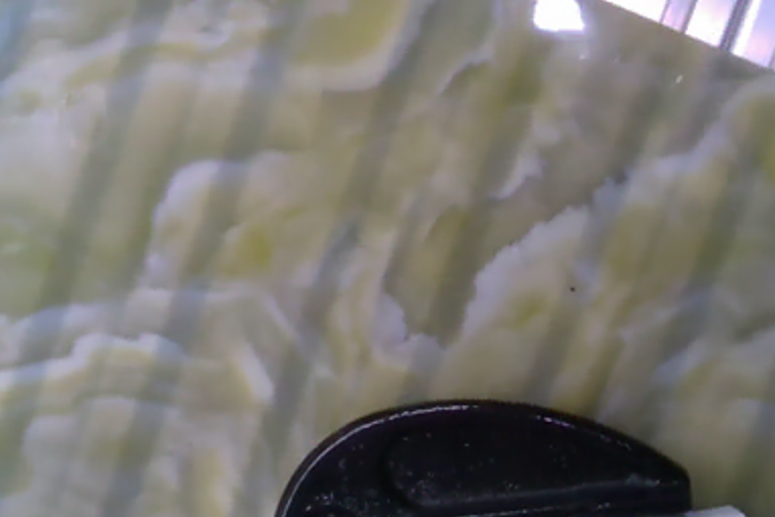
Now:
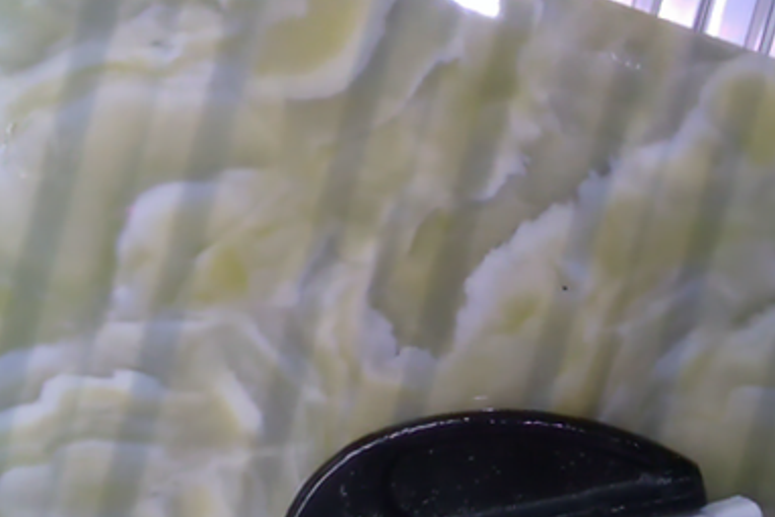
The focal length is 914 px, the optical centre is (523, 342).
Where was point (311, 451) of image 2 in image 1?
[317, 425]
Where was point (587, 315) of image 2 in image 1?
[593, 317]
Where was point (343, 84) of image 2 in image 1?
[377, 79]
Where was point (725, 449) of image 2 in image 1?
[719, 458]
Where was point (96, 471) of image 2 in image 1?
[117, 426]
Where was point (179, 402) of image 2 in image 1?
[199, 368]
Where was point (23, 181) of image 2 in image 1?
[73, 150]
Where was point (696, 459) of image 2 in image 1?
[688, 466]
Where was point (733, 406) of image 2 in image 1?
[731, 418]
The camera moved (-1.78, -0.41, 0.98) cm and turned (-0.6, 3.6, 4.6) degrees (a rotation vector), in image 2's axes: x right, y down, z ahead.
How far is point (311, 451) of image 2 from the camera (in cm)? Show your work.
Same point in image 1: (317, 425)
Lens distortion: small
Corrected for the turn = (317, 425) rotated by (0.6, -3.6, -4.6) degrees = (263, 435)
Parallax in x = 263 - 311 = -48 px
Pixels from centre = 263 - 523 = -260 px
Depth = (focal length * move right - pixels from centre * move ahead) / parallax = (914 * (-1.78) - (-260) * 0.98) / (-48) = (-1626.92 - (-254.8)) / (-48) = -1372.12 / (-48) = 28.6 cm
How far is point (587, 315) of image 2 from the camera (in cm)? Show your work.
Same point in image 1: (593, 317)
Lens distortion: small
Corrected for the turn = (593, 317) rotated by (0.6, -3.6, -4.6) degrees = (533, 304)
Parallax in x = 533 - 587 = -54 px
Pixels from centre = 533 - 523 = 10 px
Depth = (focal length * move right - pixels from centre * move ahead) / parallax = (914 * (-1.78) - 10 * 0.98) / (-54) = (-1626.92 - 9.8) / (-54) = -1636.72 / (-54) = 30.3 cm
